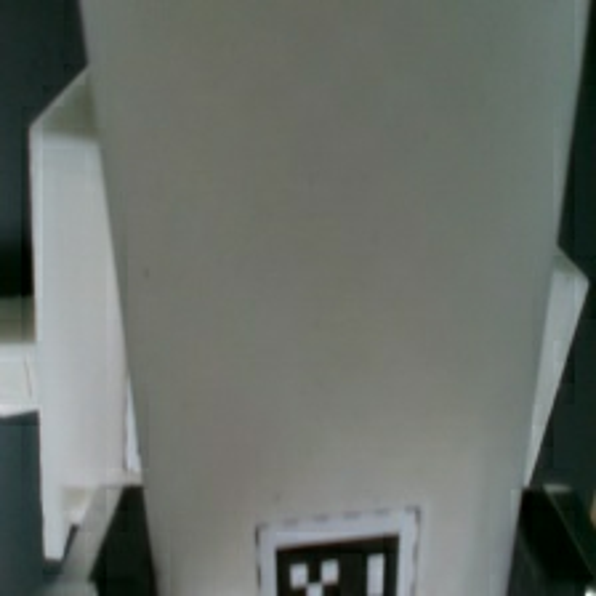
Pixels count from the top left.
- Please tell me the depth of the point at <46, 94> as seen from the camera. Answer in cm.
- 19.9 centimeters
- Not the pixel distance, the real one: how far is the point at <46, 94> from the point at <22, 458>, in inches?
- 4.6 inches
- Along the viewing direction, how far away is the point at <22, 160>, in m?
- 0.204 meters
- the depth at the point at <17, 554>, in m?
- 0.250 meters
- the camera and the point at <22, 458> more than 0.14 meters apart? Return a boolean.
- true
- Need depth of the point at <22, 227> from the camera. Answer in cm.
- 21.0 centimeters
